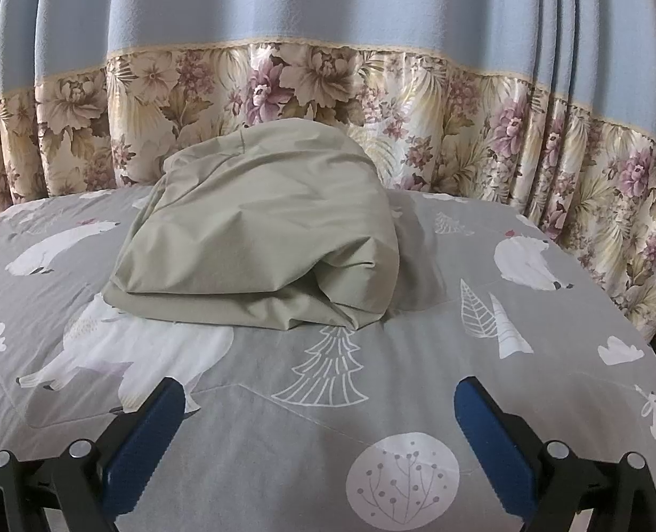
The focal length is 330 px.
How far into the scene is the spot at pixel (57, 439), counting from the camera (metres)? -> 0.12
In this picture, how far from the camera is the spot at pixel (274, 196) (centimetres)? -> 24
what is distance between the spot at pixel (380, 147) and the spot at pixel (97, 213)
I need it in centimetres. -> 49
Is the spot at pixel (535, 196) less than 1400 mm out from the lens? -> yes
